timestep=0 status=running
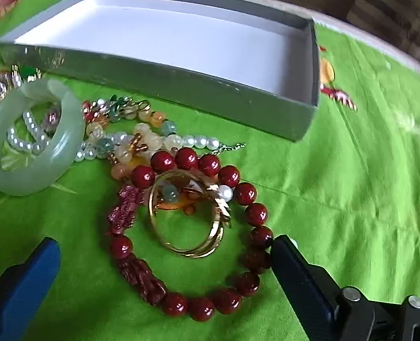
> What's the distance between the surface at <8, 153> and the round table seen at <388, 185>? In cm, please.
26.9
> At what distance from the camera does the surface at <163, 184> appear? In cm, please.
12.7
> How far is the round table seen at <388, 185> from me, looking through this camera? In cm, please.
15.6
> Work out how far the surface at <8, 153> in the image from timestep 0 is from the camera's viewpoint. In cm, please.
13.7
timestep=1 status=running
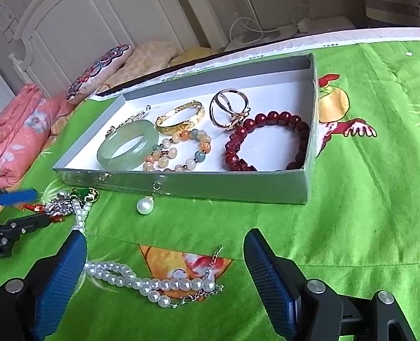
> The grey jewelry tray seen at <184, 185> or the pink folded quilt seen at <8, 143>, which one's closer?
grey jewelry tray
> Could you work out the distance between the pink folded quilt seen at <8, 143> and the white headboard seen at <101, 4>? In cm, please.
80.9
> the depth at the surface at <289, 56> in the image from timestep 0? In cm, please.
23.3
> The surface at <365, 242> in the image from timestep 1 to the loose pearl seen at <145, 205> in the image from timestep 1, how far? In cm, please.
16.5
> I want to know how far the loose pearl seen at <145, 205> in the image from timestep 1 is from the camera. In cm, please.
20.7
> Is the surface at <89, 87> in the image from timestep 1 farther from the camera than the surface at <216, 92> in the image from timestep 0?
Yes
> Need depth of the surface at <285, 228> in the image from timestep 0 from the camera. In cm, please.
13.3
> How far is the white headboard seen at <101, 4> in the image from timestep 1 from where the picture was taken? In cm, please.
100.3
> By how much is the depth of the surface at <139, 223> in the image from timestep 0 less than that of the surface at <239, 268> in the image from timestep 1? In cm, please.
2.3
